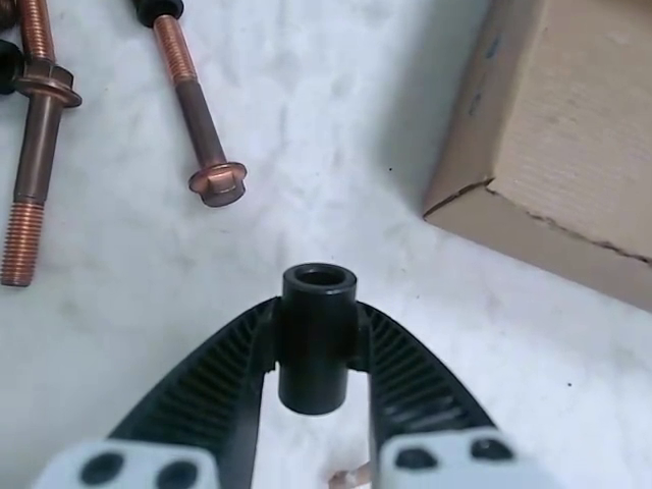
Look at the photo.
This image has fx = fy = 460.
**Depth estimate for the surface at (443, 344), please. Measure in cm.**
roughly 17.2 cm

**Estimate the camera's range to the surface at (539, 262). Measure in cm.**
roughly 17.5 cm

**Compute the depth of the box wall @ (571, 133) in camera coordinates. Measure in cm.**
roughly 19.3 cm

**From the camera's viewpoint, is the surface at (204, 338) closer in than the black sleeve @ (318, 341)?**
no

**What is the distance between the camera and the surface at (538, 311), in cm?**
roughly 18.0 cm

**Camera distance of the surface at (113, 72), in cm?**
roughly 17.3 cm

**Quick sanity check: the surface at (80, 161) more than 7 cm out from the camera?**
yes

